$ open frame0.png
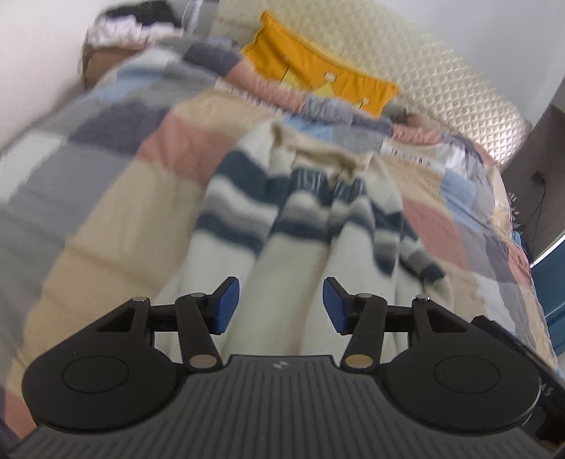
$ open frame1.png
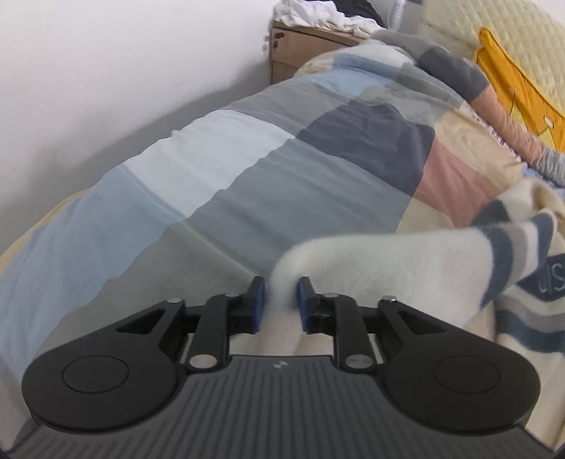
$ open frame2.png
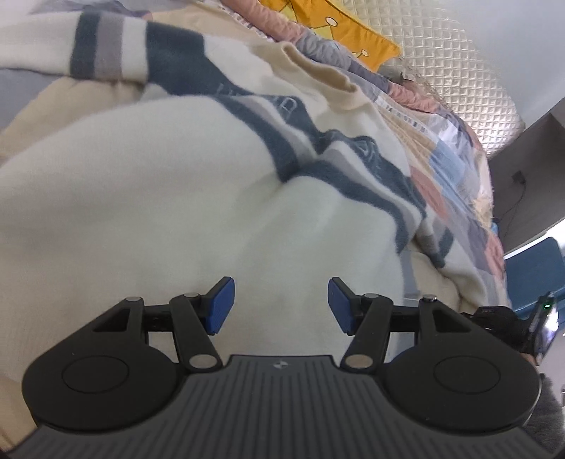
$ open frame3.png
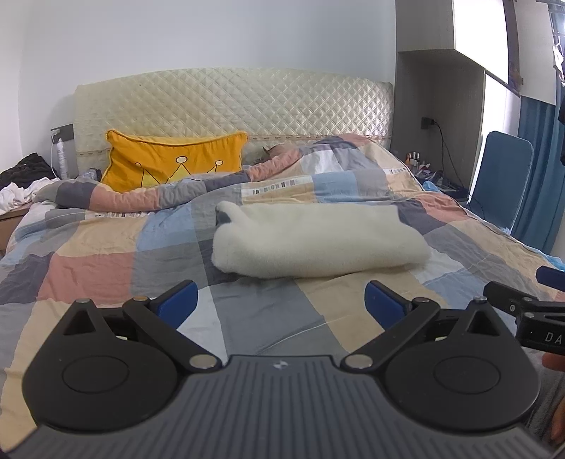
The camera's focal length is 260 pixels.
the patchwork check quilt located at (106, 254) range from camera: 54.2 cm
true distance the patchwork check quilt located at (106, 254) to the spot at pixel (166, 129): 75.2 cm
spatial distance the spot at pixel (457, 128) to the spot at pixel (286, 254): 157.2 cm
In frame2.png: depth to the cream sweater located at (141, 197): 17.8 cm
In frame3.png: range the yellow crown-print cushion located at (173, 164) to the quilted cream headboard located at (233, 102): 41.9 cm
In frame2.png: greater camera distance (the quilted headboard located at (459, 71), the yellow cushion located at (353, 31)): the quilted headboard
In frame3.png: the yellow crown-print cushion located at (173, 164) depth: 98.7 cm
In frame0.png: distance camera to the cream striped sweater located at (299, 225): 37.7 cm
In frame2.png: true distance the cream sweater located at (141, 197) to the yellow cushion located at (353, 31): 93.0 cm
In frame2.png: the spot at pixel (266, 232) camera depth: 24.0 cm
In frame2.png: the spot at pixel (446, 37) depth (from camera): 75.8 cm
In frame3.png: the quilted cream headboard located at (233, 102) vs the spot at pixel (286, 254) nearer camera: the spot at pixel (286, 254)
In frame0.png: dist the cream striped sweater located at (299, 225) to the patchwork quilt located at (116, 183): 28.8 cm
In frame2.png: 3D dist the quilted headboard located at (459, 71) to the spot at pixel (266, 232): 124.5 cm
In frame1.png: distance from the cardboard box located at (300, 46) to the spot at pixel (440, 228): 83.5 cm
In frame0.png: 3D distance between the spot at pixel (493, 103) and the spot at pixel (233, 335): 150.5 cm
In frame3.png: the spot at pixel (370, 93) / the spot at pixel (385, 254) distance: 119.3 cm
